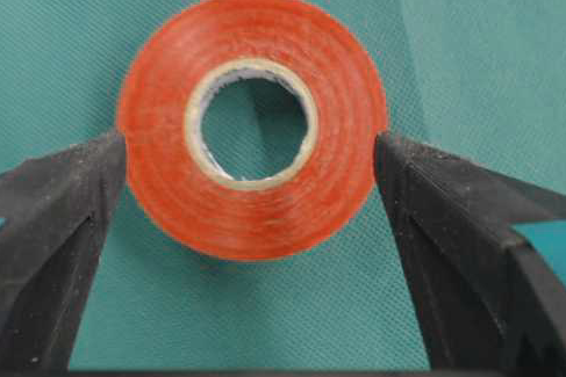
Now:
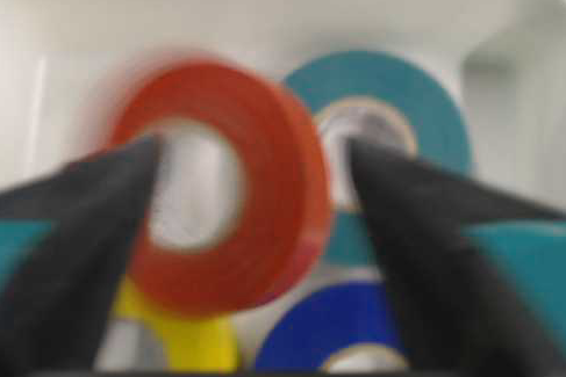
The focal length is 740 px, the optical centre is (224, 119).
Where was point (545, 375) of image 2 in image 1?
on the gripper
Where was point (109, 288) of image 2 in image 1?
on the gripper
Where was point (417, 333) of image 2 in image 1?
on the gripper
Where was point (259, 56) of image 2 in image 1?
out of view
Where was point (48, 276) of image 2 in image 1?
on the gripper
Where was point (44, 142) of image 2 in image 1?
out of view
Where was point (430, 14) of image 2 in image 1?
out of view
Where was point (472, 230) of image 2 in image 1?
on the gripper
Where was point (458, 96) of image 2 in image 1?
out of view
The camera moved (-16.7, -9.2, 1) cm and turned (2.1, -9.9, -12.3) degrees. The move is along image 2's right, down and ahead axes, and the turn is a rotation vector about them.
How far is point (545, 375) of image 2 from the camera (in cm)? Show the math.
In image 1: it moves with the camera, so can't triangulate
Depth by eye ≈ 8.6 cm
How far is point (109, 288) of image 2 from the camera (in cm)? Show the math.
In image 1: it moves with the camera, so can't triangulate
Depth by eye ≈ 14.1 cm
